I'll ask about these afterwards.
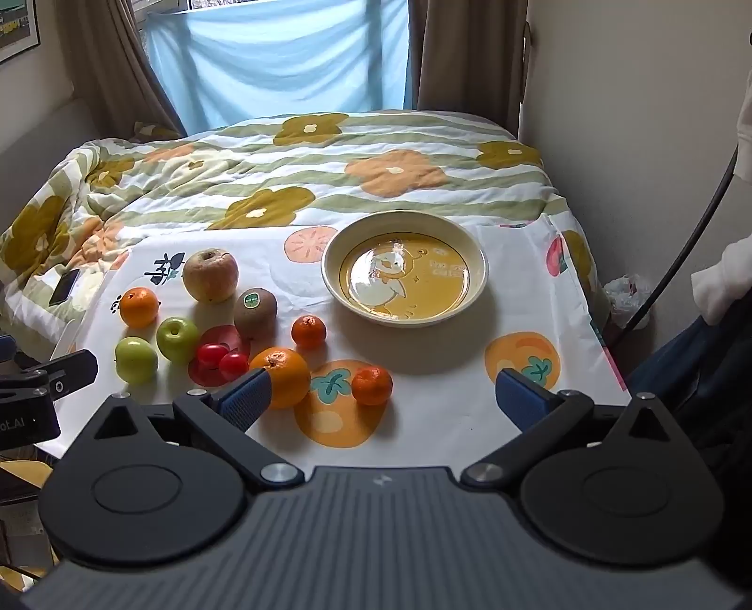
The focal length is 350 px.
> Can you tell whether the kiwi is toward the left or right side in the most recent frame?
Left
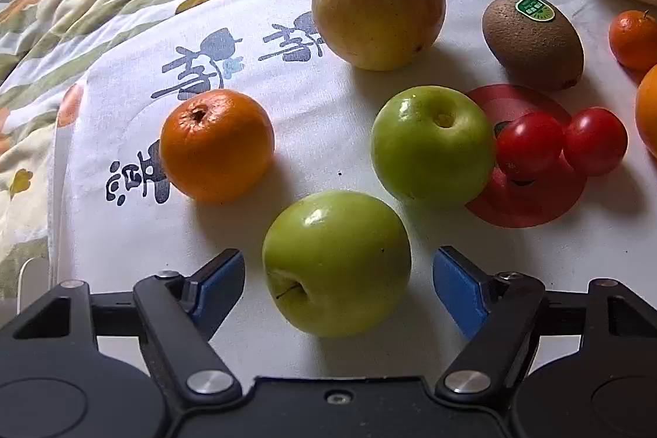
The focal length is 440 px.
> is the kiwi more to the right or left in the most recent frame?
Right
